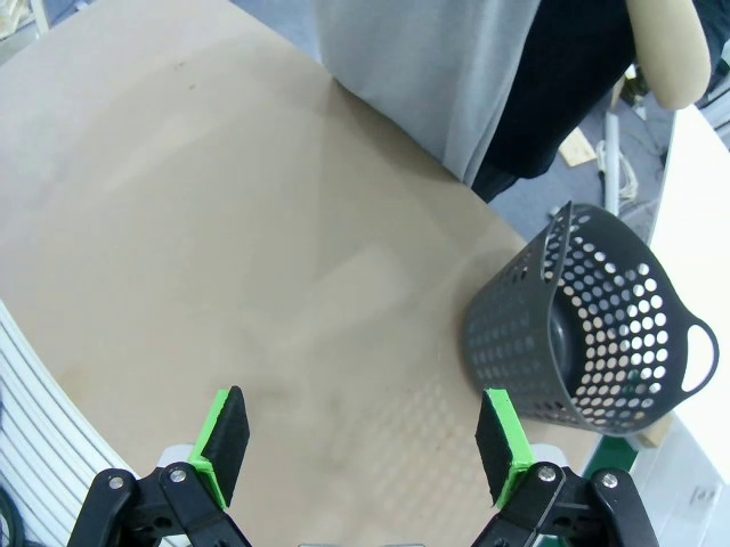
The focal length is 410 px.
The camera is separated from the dark perforated basket at column 594, row 332 by 0.519 meters.
The estimated depth of pixel column 99, row 166 from the camera is 0.464 meters.
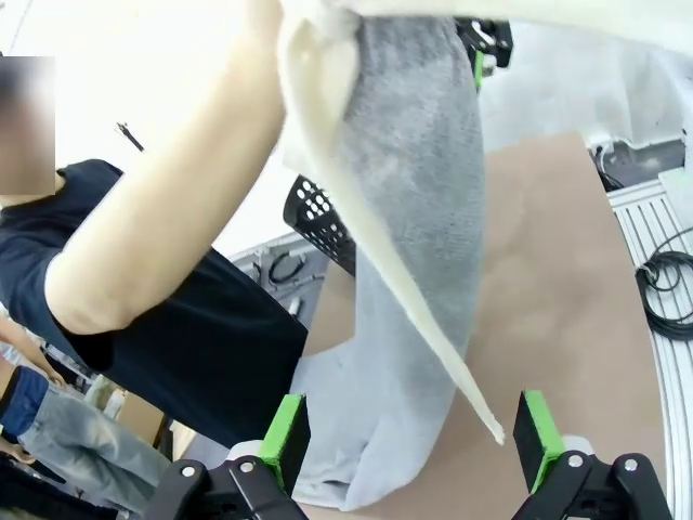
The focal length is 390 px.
The camera is separated from pixel column 46, row 455 by 1.297 meters.
The estimated depth of pixel column 534, row 295 from the camera is 0.533 meters.
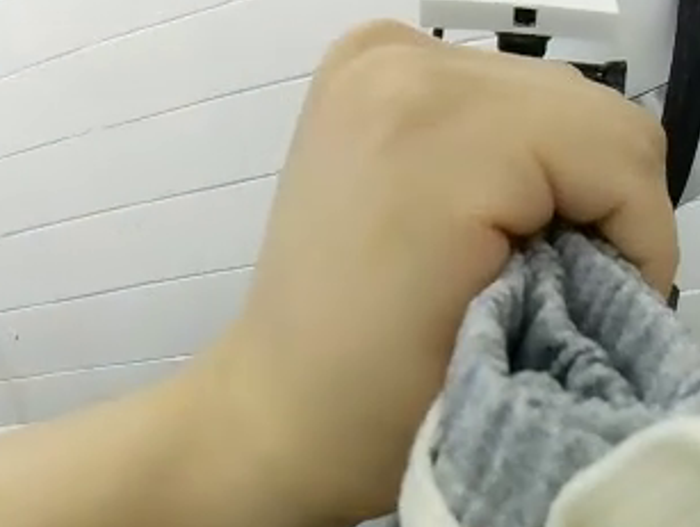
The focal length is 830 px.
The camera is separated from pixel column 178, row 341 by 1.966 meters.
The estimated depth of pixel column 19, row 117 from the camera is 1.921 meters.
